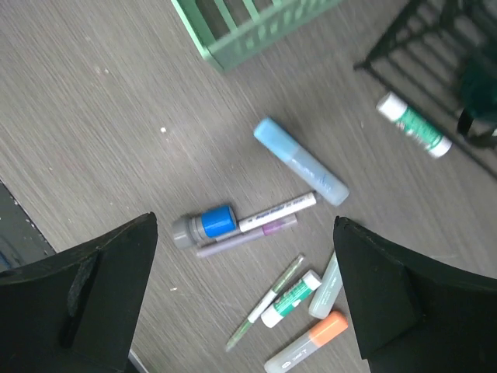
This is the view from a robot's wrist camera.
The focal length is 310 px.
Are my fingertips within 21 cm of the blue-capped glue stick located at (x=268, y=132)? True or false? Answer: True.
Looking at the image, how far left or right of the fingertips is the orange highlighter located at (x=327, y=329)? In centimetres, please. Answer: About 9.2 cm to the right.
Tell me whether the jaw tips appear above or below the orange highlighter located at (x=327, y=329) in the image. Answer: The jaw tips appear above the orange highlighter located at (x=327, y=329) in the image.
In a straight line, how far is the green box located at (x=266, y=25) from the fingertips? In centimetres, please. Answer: approx 16.4 cm
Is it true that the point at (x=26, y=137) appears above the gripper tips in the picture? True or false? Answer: True.
